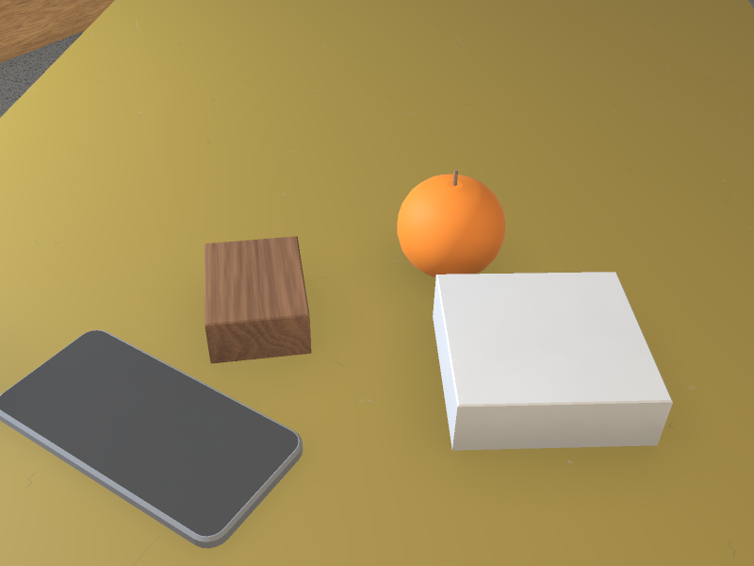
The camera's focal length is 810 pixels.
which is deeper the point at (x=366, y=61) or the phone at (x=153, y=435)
Farther: the point at (x=366, y=61)

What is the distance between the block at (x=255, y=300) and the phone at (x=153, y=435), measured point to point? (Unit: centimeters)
~9.3 cm

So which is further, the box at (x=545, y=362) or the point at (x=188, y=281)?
Probably the point at (x=188, y=281).

